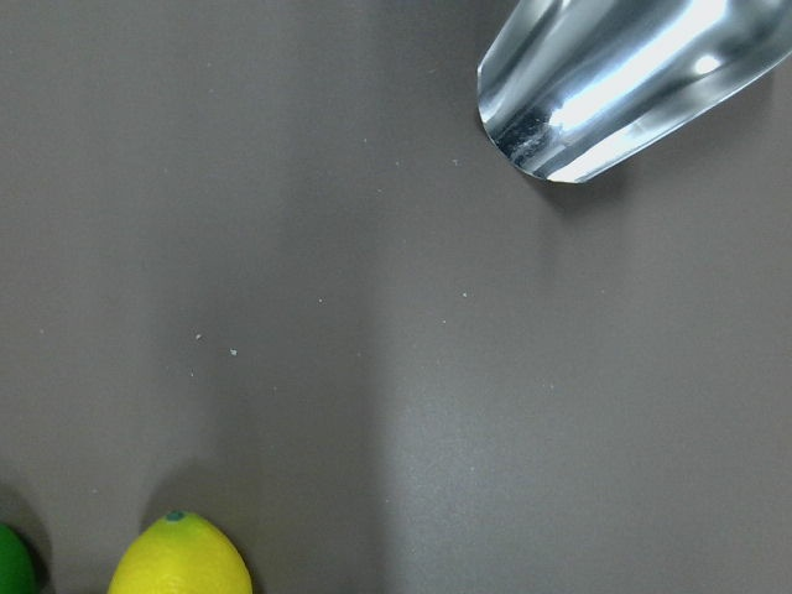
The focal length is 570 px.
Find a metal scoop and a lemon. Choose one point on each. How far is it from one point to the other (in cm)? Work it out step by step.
Metal scoop: at (587, 81), depth ≈ 24.7 cm
Lemon: at (182, 556), depth ≈ 25.8 cm
Gap across the image ≈ 27.6 cm
Depth gap = 25.8 − 24.7 = 1.1 cm
Straight-line distance = √(gap across the image² + depth gap²) = √(27.6² + 1.1²) = 27.6 cm
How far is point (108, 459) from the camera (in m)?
0.30
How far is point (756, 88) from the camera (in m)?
0.26
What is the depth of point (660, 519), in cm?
28.7
